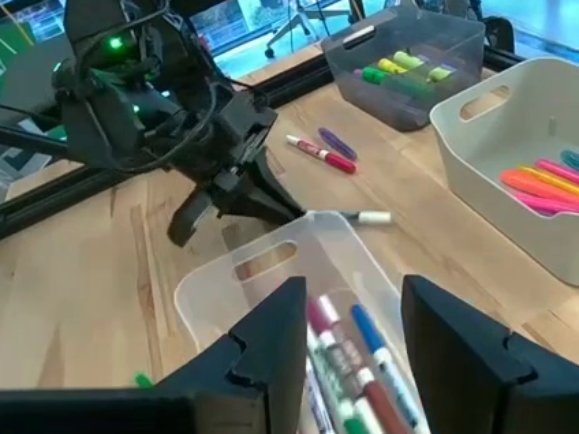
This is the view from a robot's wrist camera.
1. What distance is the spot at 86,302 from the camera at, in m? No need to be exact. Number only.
0.49
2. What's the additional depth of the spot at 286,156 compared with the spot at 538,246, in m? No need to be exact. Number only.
0.26
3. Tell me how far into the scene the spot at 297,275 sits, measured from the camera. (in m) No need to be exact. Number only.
0.41
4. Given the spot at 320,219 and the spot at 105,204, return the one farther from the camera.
spot at 105,204
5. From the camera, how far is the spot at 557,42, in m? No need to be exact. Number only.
2.20
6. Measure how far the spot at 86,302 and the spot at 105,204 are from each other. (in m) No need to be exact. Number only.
0.19
